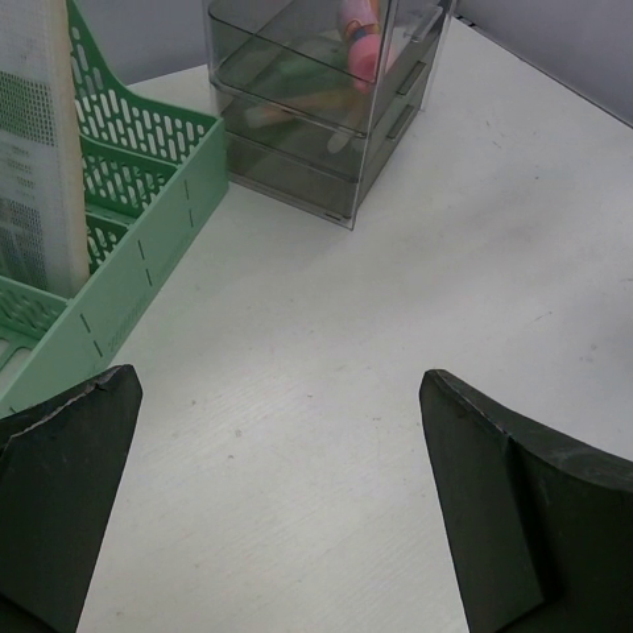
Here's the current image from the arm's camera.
How far is the rack at (158, 248) displaced sideways from the gripper fingers? -> Left: 11.7 cm
How far in front of the end effector tip, along its axis, is the rack at (158, 248)? -> 25.4 cm
